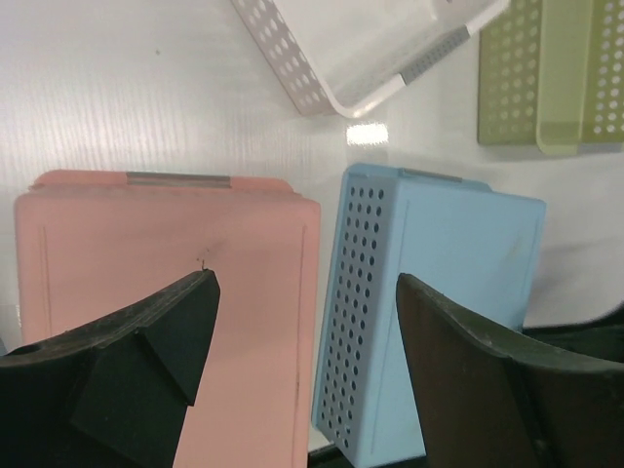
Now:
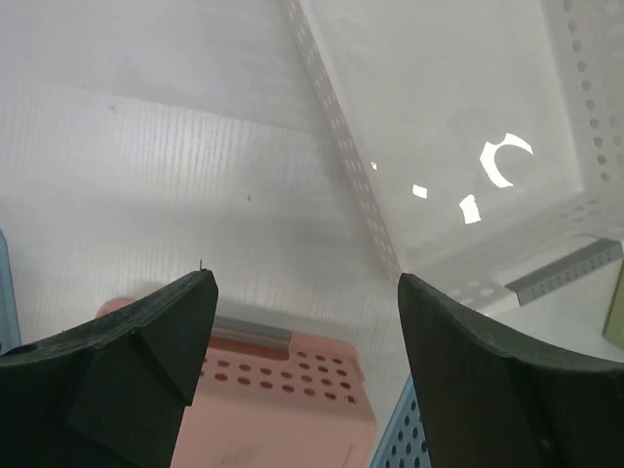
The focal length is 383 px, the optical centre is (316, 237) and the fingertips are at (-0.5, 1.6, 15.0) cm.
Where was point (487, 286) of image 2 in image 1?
[377, 80]
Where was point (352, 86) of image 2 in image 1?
out of view
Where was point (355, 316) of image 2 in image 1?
[281, 153]
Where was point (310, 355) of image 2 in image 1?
[251, 190]
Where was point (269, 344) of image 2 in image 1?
[211, 185]
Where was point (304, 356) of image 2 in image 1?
[247, 190]
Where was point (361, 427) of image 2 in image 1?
[308, 207]
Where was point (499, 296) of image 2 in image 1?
[388, 79]
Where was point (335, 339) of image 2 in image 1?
[270, 178]
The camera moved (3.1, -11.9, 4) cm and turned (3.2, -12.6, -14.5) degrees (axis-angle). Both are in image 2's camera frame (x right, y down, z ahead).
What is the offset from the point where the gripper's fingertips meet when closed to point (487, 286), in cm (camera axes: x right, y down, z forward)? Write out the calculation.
Same point in image 1: (377, 80)
Lens distortion: small
With the camera's turn undone = (377, 80) rotated by (-3.2, 12.6, 14.5) degrees = (503, 126)
Disparity in y = 126 - 286 = -160 px
Pixels from centre = 126 - 237 = -111 px
Depth = (focal length * move down - pixels from centre * move ahead) / disparity = (383 * (-11.9) - (-111) * 4) / (-160) = (-4557.7 - (-444)) / (-160) = -4113.7 / (-160) = 25.7 cm
Right of the camera = (x - centre x) * depth / focal length = (487 - 316) * 25.7 / 383 = 11.5 cm
Down from the camera = (y - centre y) * depth / focal length = (286 - 237) * 25.7 / 383 = 3.3 cm
Offset = (right, down, depth) - fingertips = (11.5, 3.3, 25.7) - (-0.5, 1.6, 15.0) = (12.0, 1.7, 10.7) cm
Is that point where the fingertips would close? no
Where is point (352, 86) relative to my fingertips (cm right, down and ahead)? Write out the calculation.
Same point in image 1: out of view, so can't triangulate
Depth ~ 28.1 cm
Right of the camera = (x - centre x) * depth / focal length = (352 - 316) * 28.1 / 383 = 2.6 cm
Down from the camera = (y - centre y) * depth / focal length = (86 - 237) * 28.1 / 383 = -11.1 cm
Offset = (right, down, depth) - fingertips = (2.6, -11.1, 28.1) - (-0.5, 1.6, 15.0) = (3.1, -12.7, 13.1) cm
Is that point where the fingertips would close? no
